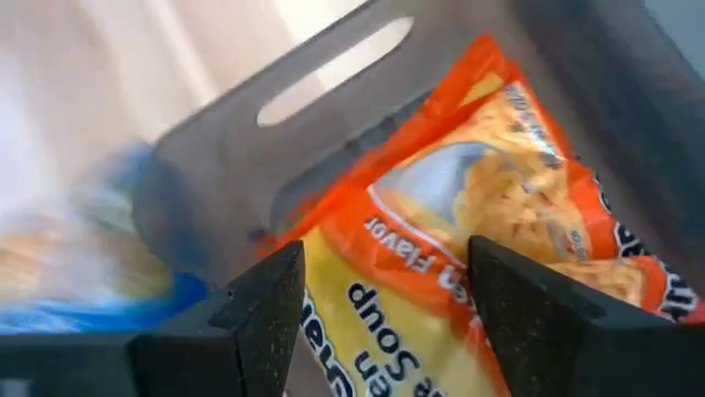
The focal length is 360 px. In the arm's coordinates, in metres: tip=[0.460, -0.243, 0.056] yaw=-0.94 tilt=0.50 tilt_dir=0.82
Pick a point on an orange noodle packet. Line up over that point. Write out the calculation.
Orange noodle packet: at (463, 221)
Spot straight below the gripper: (386, 258)
Offset right in the picture ~ 0.022 m
Offset up in the picture ~ 0.011 m
Picture right, in the arm's axes = (cos(yaw), sin(yaw)) = (cos(-0.94), sin(-0.94)) = (0.590, -0.808)
Picture up, in the arm's axes = (-sin(yaw), cos(yaw)) = (0.808, 0.590)
Move = offset right * picture right + offset up * picture up = 0.022 * (0.590, -0.808) + 0.011 * (0.808, 0.590) = (0.022, -0.011) m
Goal = tip + move = (0.460, -0.243) + (0.022, -0.011) = (0.482, -0.254) m
Distance to move = sqrt(0.022**2 + (-0.011)**2) = 0.025 m
Lined up to begin with (within 0.02 m)? 0.025 >= 0.02, so no
